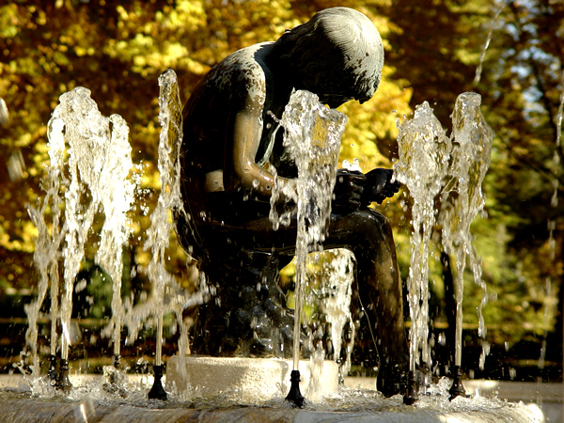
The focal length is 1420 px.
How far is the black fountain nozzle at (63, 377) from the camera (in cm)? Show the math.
Endpoints: (67, 360), (61, 390)
True size ≈ 14.1 cm
Size in the image = √((67 - 61)² + (390 - 360)²) = 31 px
Distance from the camera = focal length · true size / size in the image = 1420 · 14.1 / 31 = 645.9 cm
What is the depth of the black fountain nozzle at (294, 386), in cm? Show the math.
Endpoints: (299, 370), (291, 403)
True size ≈ 11.2 cm
Size in the image = √((299 - 291)² + (403 - 370)²) = 34 px
Distance from the camera = focal length · true size / size in the image = 1420 · 11.2 / 34 = 467.8 cm
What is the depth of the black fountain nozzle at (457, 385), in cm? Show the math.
Endpoints: (454, 365), (454, 397)
True size ≈ 13.0 cm
Size in the image = 397 - 365 = 32 px
Distance from the camera = focal length · true size / size in the image = 1420 · 13.0 / 32 = 576.9 cm
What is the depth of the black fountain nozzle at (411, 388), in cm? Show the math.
Endpoints: (410, 370), (410, 405)
True size ≈ 12.5 cm
Size in the image = 405 - 370 = 35 px
Distance from the camera = focal length · true size / size in the image = 1420 · 12.5 / 35 = 507.1 cm
